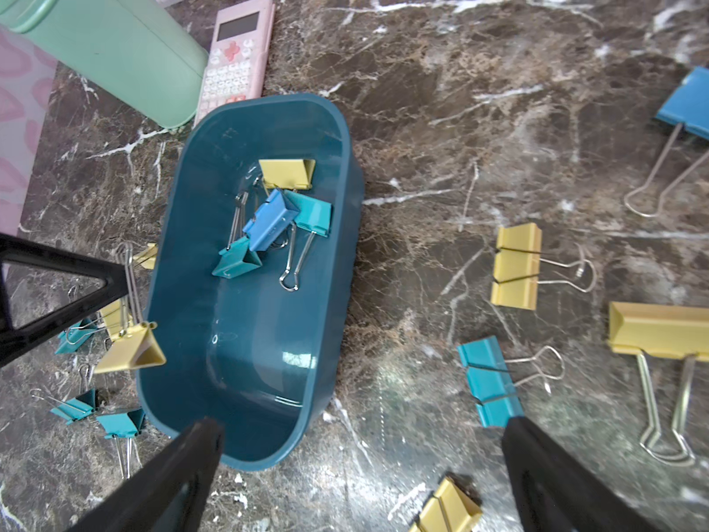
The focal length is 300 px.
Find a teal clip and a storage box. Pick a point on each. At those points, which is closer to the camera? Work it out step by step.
Teal clip: at (488, 381), depth ≈ 19.2 cm
Storage box: at (257, 105), depth ≈ 23.5 cm
Comparison: 19.2 < 23.5
Closer to the camera: teal clip
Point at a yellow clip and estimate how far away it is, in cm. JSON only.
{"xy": [133, 355], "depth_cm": 17.2}
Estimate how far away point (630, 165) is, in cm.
19.4
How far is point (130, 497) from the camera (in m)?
0.064
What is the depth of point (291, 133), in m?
0.262
